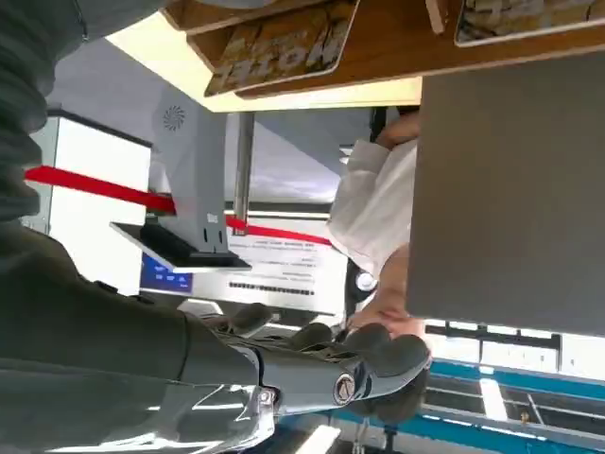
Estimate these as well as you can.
[request] distance camera the point at (403,244)
[centimeters] Roughly is fine. Answer in JSON.
[reply] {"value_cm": 85}
[request] Is the point at (89,212) at less than 500 centimetres from the camera? Answer in JSON.
[reply] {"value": true}
[request] How far are the point at (185,287) and the point at (403,244) from each other, in centimeters? Roughly is fine. Answer in JSON.
[reply] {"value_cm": 661}
[request] Looking at this photo, what's the depth of the point at (296,74), in centimeters? Roughly is fine. Answer in JSON.
[reply] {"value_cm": 15}
